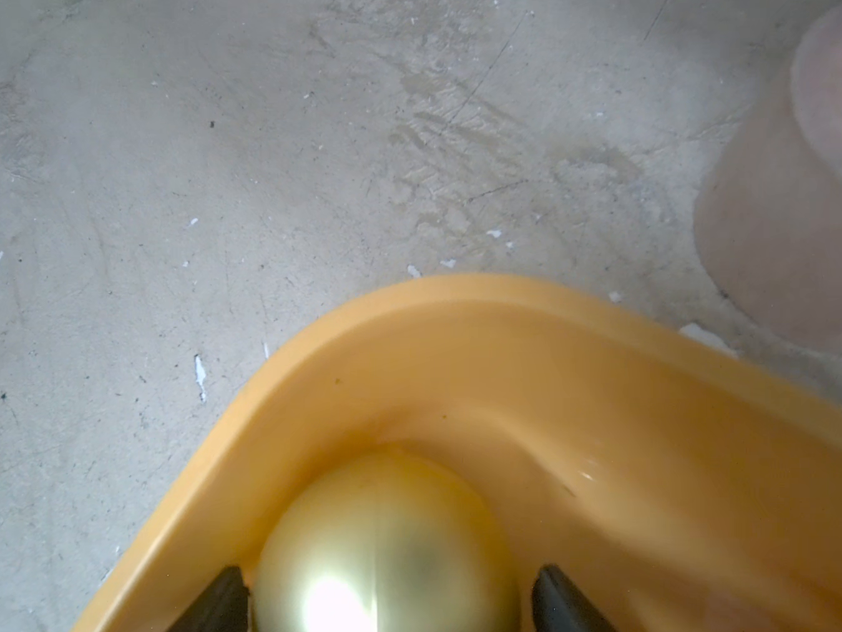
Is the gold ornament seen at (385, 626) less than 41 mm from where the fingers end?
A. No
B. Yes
B
